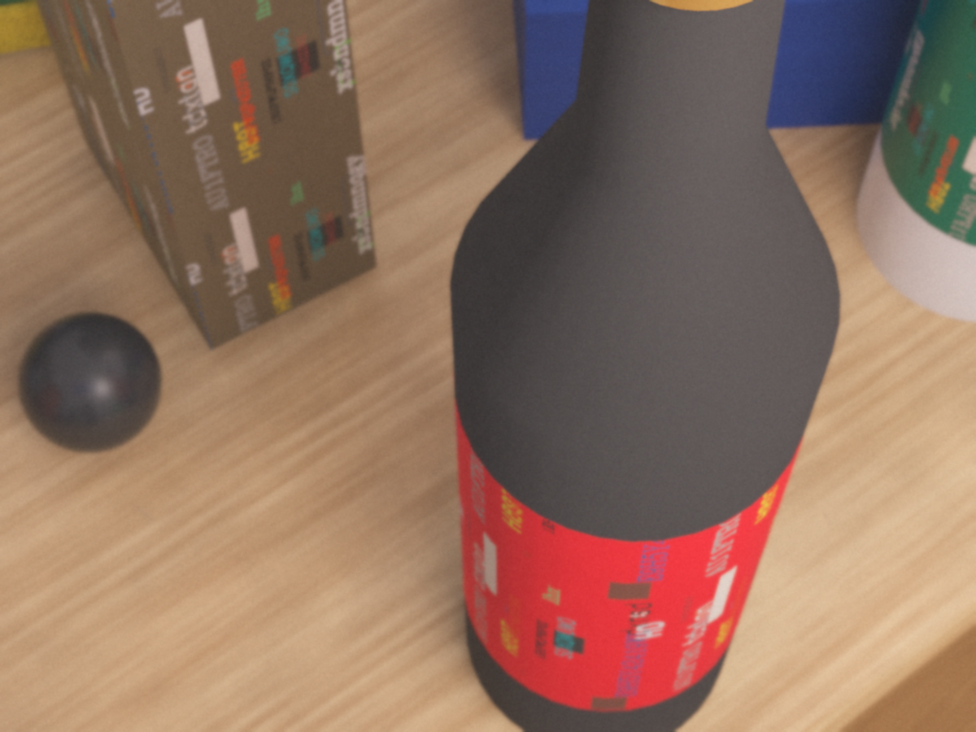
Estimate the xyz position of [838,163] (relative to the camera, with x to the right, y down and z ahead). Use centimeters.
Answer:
(11.8, -6.8, 57.3)

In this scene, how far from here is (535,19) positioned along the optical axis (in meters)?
0.52

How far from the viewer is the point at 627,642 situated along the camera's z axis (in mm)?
395

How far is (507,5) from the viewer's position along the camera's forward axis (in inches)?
23.90

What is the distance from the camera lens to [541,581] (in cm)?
37.6

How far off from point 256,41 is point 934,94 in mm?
189

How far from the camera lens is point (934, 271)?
52.7 centimetres

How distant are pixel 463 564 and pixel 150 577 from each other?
0.374ft

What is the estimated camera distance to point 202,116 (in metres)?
0.45

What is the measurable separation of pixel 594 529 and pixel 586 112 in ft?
0.33

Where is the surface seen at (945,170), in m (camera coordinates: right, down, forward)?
(0.132, -0.056, 0.490)

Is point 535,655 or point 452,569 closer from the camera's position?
point 535,655

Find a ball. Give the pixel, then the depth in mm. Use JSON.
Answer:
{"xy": [89, 382], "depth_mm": 488}

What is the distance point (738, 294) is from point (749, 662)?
22.0cm

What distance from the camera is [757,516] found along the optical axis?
0.36 meters

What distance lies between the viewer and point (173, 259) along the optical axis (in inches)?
20.16

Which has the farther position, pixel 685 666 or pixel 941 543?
pixel 941 543

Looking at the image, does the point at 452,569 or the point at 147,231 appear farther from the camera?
the point at 147,231
